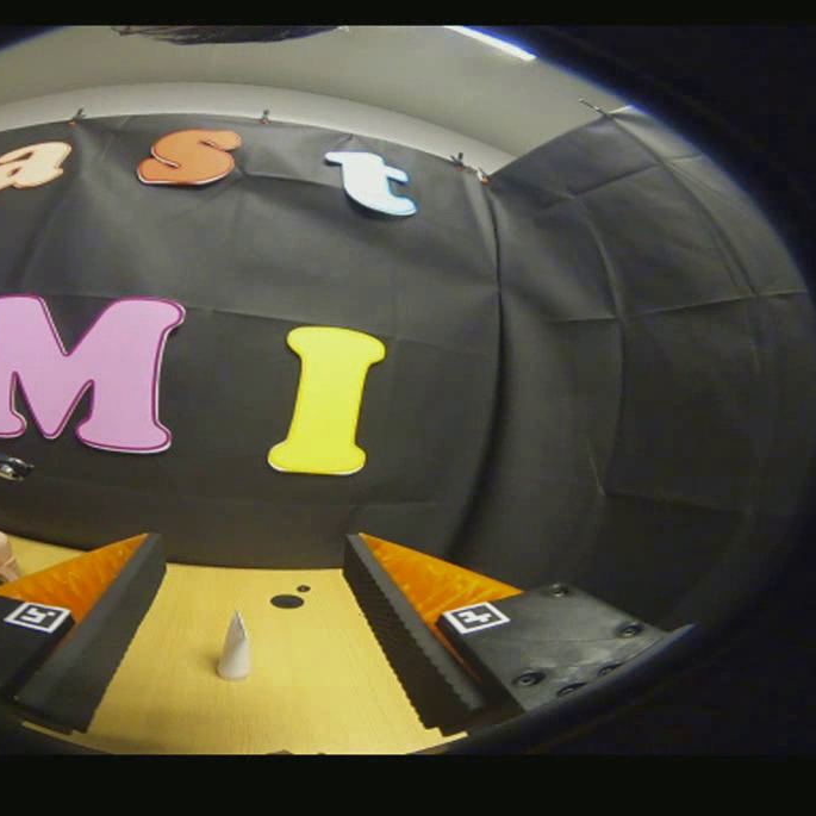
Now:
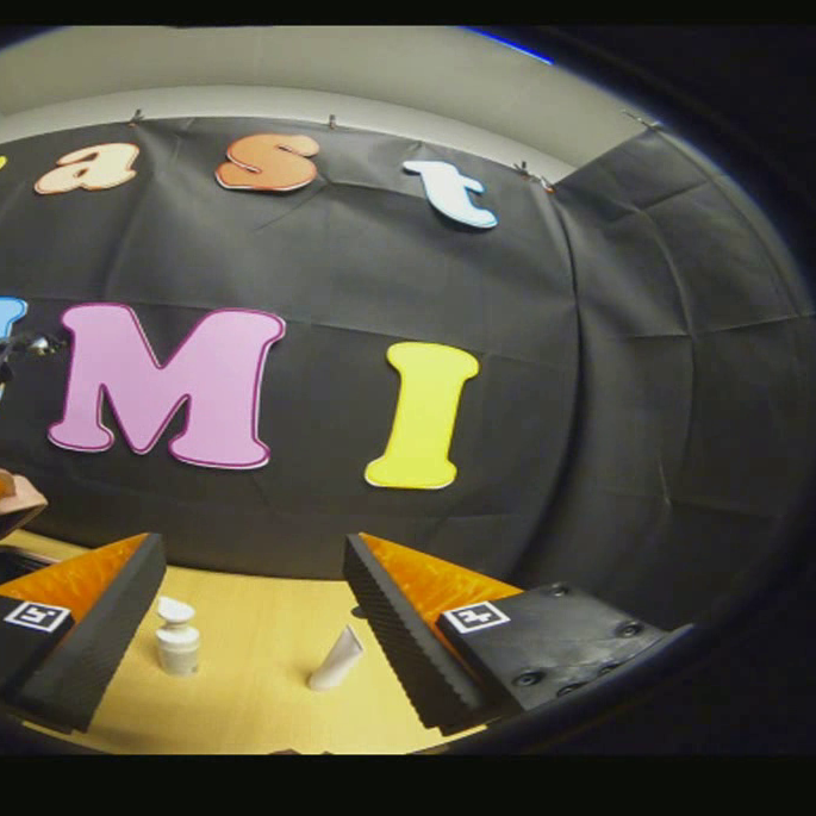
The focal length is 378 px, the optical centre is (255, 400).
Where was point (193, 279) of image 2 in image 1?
[103, 270]
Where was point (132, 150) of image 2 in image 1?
[65, 149]
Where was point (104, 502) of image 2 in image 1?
[19, 487]
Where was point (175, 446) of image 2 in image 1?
[81, 430]
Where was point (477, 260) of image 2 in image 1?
[390, 247]
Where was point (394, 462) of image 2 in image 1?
[298, 447]
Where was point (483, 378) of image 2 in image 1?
[390, 362]
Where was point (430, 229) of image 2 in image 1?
[343, 217]
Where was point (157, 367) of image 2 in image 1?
[64, 354]
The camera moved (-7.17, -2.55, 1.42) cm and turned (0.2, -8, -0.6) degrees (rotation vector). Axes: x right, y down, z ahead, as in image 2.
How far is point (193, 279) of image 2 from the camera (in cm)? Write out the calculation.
Match in image 1: (103, 270)
Lens distortion: too large to triangulate
Depth by eye ≈ 58.2 cm
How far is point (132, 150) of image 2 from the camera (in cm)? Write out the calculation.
Match in image 1: (65, 149)
Lens distortion: too large to triangulate
Depth by eye ≈ 61.9 cm
